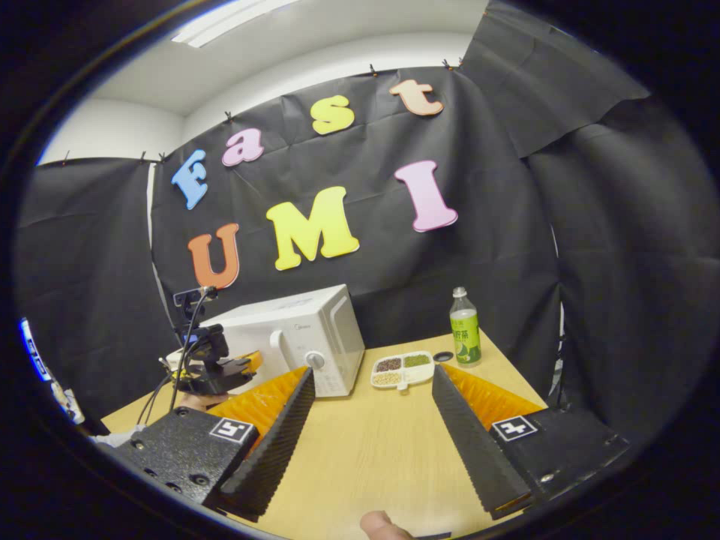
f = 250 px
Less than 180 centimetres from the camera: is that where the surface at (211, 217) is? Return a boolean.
True
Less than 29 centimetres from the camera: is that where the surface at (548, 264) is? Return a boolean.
False
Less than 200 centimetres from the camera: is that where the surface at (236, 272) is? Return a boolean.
True
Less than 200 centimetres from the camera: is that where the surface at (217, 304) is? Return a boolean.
True
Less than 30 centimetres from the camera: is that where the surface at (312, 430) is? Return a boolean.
False
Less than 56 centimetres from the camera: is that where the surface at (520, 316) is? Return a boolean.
False
